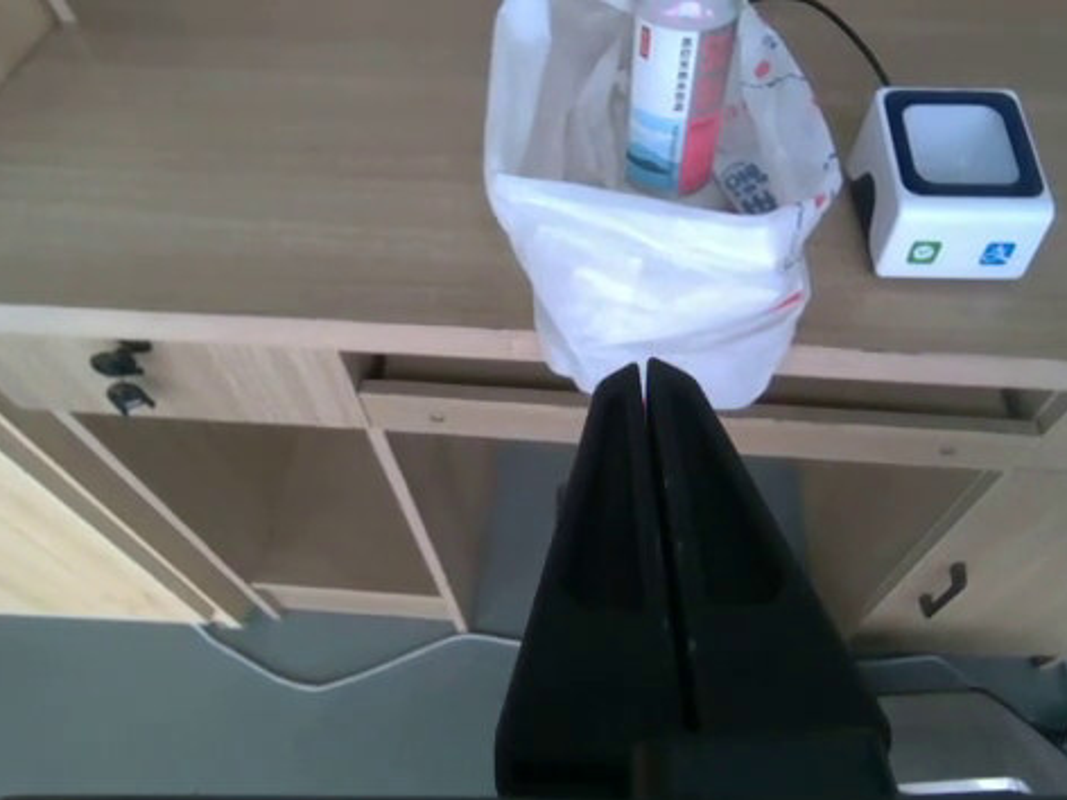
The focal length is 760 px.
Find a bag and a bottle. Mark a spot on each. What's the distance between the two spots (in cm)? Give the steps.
Bag: at (672, 281), depth ≈ 37.4 cm
Bottle: at (683, 44), depth ≈ 38.2 cm
Offset in the image plane ≈ 12.3 cm
Depth offset = 38.2 − 37.4 = 0.8 cm
Total distance = √(offset in the image plane² + depth offset²) = √(12.3² + 0.8²) = 12.3 cm
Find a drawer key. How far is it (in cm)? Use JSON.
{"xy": [939, 602], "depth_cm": 75.8}
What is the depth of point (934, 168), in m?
0.46
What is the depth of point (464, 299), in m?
0.47
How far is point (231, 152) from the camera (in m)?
0.56
